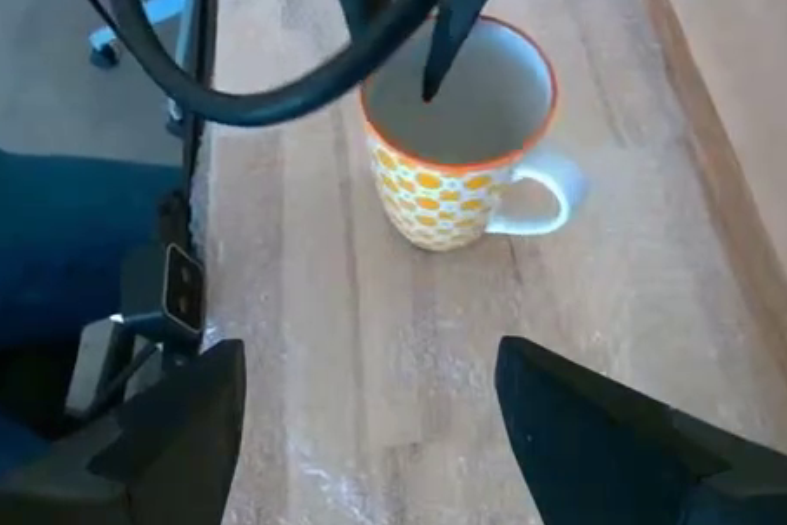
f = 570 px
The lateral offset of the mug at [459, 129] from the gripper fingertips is 5.0 centimetres right.
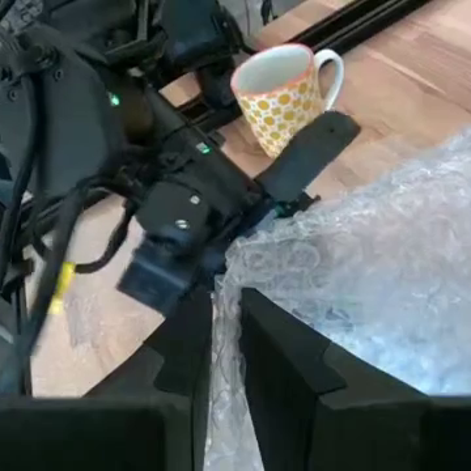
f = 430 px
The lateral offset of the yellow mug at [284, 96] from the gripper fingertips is 7.7 centimetres right.
